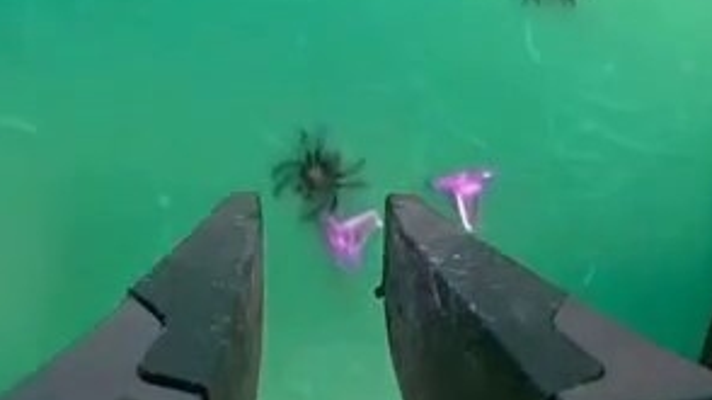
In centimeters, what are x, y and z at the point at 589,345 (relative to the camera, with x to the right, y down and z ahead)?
(1.9, 1.2, 7.0)

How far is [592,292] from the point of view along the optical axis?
307 millimetres

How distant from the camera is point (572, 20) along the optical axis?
12.26 inches

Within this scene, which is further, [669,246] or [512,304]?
[669,246]

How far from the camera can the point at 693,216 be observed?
0.32 meters

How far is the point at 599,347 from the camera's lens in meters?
0.07

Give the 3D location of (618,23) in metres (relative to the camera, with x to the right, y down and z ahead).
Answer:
(0.102, -0.070, 0.316)

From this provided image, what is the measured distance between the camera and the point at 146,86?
0.893 feet

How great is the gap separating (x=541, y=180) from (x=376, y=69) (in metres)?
0.07

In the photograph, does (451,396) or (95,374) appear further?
(451,396)

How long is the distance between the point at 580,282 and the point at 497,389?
9.61 inches

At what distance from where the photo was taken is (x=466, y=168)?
0.979 ft

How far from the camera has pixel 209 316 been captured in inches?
2.83

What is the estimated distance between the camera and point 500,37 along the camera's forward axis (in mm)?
304

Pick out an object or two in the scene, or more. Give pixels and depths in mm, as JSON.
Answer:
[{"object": "black spider", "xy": [318, 168], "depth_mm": 285}]

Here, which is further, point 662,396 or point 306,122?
point 306,122

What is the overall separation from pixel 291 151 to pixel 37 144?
89mm

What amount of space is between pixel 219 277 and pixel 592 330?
0.114 feet
